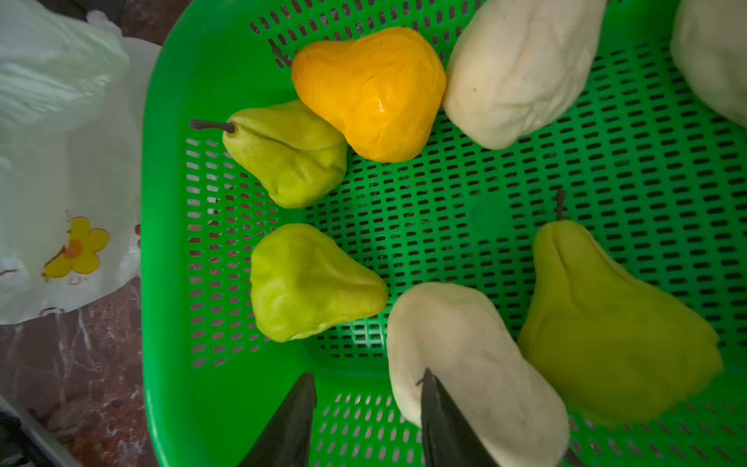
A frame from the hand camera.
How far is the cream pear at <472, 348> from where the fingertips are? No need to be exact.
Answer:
~0.05 meters
